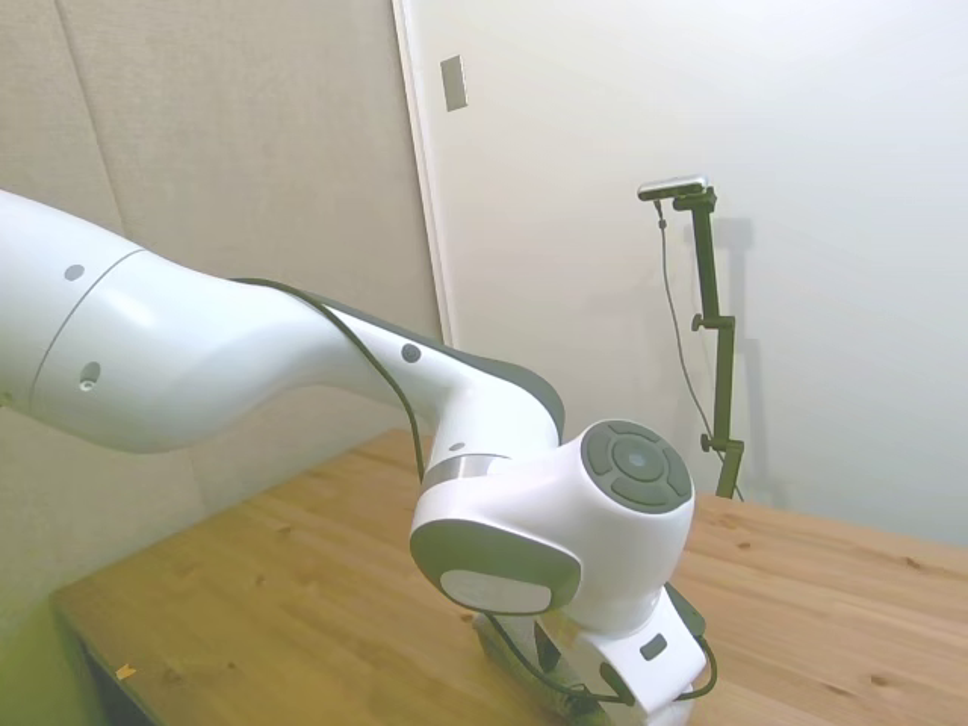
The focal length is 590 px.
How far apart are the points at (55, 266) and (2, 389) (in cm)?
6.8
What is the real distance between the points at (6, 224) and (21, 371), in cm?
7.3
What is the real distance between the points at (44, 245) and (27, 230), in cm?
1.2
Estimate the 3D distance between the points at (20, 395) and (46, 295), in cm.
5.5
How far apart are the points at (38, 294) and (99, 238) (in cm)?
4.6
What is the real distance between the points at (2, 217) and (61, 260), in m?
0.04
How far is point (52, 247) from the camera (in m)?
0.29
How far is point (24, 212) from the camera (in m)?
0.30
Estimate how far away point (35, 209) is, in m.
0.31
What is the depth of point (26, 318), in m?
0.28
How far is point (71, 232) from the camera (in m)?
0.31
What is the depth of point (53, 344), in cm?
28.7
